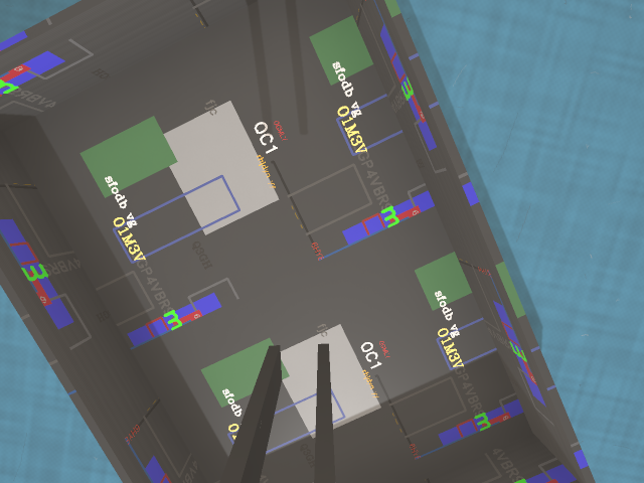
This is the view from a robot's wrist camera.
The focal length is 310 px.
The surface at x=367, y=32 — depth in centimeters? 14.7
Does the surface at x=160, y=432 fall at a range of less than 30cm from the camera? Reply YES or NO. YES.
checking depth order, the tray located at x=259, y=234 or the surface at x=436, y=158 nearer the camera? surface at x=436, y=158
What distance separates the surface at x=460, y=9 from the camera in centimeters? 15.8
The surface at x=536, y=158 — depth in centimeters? 16.7
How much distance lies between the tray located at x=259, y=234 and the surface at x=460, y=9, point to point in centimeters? 15.5
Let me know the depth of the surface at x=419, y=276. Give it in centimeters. 17.1
